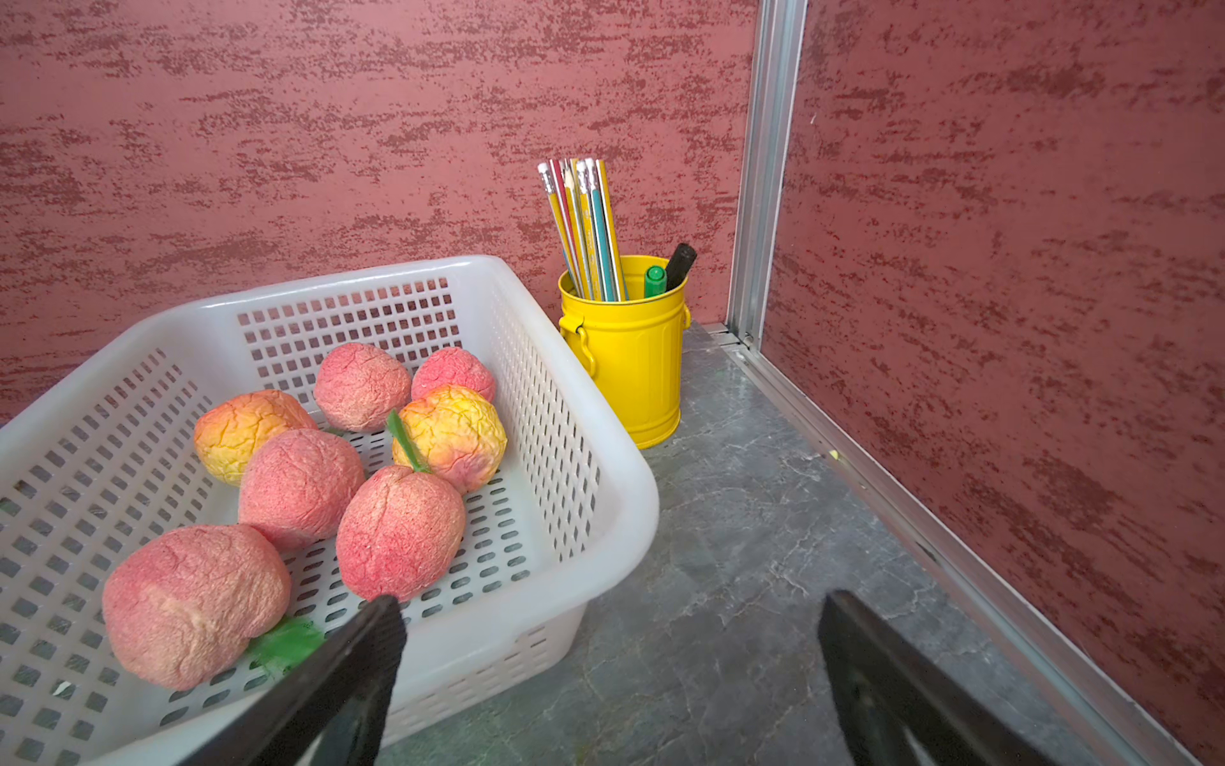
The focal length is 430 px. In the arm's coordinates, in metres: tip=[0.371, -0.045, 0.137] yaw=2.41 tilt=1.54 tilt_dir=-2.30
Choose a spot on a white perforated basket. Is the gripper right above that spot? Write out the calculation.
White perforated basket: at (346, 281)
Where the gripper would land: below the image
Error right in the image ≈ -0.218 m
Error up in the image ≈ 0.284 m
Image right, in the arm's axes = (cos(yaw), sin(yaw)) = (cos(2.41), sin(2.41)) = (-0.744, 0.668)
Image up, in the arm's axes = (-sin(yaw), cos(yaw)) = (-0.668, -0.744)
Move = error right × image right + error up × image up = -0.218 × (-0.744, 0.668) + 0.284 × (-0.668, -0.744) = (-0.028, -0.357) m
Target = tip + move = (0.371, -0.045) + (-0.028, -0.357) = (0.343, -0.402) m
Length of the move = √((-0.028)² + (-0.357)²) = 0.358 m
Lined up (within 0.02 m)? 0.358 ≥ 0.02, so no
